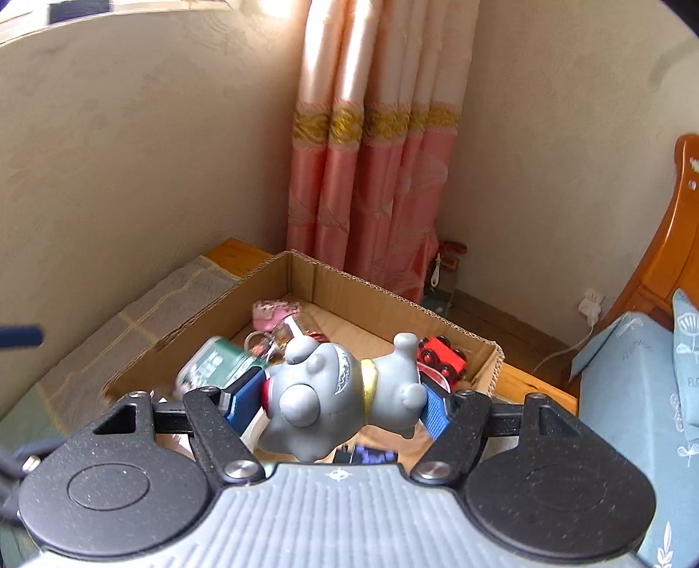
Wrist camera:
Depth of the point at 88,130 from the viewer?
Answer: around 22.7 cm
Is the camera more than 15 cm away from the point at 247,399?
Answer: no
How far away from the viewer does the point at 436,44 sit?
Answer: around 46.6 cm
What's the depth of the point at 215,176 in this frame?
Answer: around 42.8 cm
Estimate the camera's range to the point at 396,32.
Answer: around 36.0 cm
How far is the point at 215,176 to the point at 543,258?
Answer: around 105.0 cm
